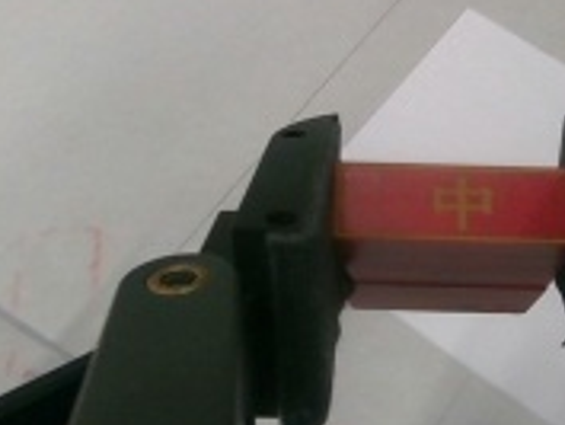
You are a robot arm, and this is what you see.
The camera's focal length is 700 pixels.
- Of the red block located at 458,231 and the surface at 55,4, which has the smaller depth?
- the red block located at 458,231
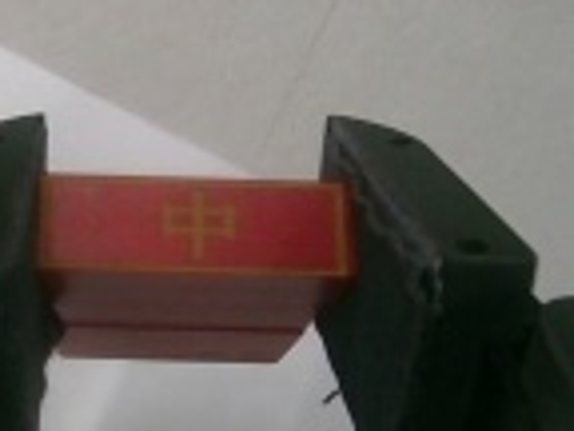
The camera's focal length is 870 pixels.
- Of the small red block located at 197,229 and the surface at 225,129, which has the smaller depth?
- the small red block located at 197,229
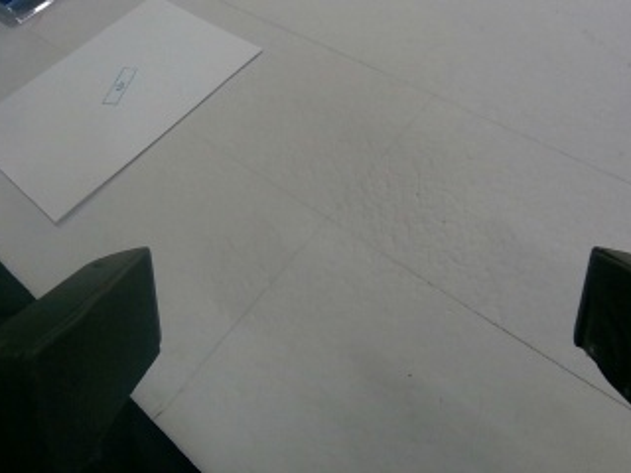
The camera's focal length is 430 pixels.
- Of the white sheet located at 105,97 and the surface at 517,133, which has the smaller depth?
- the surface at 517,133
